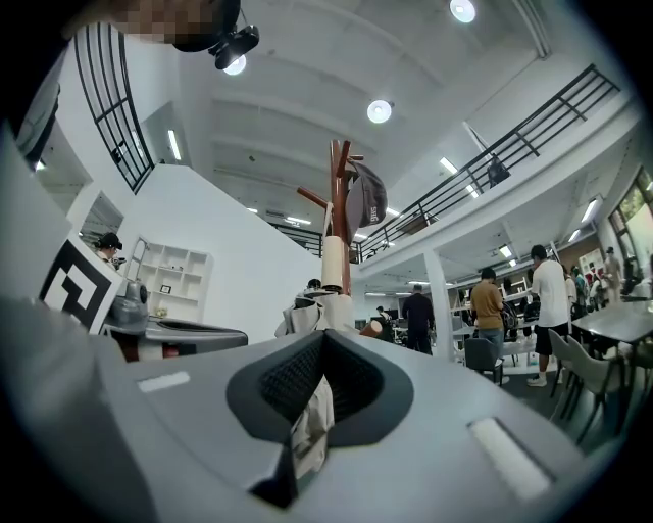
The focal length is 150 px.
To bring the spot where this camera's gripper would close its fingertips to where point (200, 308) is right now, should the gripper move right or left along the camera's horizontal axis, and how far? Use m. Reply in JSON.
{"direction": "left", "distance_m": 1.622}

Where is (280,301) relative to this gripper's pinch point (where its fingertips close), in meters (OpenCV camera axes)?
(-0.691, 0.600, 2.072)

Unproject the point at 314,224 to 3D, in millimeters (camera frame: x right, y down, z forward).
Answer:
(-556, -1484, 6732)

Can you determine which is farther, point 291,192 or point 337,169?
point 291,192

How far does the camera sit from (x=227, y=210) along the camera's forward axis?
2.268 m

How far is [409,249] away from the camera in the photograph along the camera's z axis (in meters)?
3.103

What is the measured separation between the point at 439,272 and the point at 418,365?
314.6 cm

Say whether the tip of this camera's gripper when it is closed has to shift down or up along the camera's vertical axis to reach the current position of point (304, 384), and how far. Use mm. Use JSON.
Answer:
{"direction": "down", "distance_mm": 26}

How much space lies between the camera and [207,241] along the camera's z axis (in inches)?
76.29

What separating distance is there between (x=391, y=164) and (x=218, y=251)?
4910 mm

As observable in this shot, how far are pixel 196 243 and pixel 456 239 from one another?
4.208m

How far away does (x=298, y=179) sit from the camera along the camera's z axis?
5014 mm

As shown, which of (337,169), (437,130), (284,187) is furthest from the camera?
(284,187)

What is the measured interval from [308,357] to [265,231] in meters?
2.672

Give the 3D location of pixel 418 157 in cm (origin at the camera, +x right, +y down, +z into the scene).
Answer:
(266.6, -290.9, 364.7)

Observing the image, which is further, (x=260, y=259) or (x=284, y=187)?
(x=284, y=187)

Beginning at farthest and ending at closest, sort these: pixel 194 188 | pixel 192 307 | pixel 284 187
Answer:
pixel 284 187
pixel 194 188
pixel 192 307

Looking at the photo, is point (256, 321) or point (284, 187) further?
point (284, 187)

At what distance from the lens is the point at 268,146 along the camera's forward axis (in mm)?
3849

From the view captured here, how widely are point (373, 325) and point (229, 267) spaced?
2.316m

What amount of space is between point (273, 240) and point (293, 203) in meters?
4.037

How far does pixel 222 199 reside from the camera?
230.0cm

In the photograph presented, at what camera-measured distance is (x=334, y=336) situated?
0.321ft

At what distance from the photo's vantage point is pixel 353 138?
3.677 meters

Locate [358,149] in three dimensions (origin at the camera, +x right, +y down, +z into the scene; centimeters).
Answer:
(93.0, -320.5, 399.1)

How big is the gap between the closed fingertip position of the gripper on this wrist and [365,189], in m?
0.304

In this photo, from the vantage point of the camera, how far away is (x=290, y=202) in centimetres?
597.8
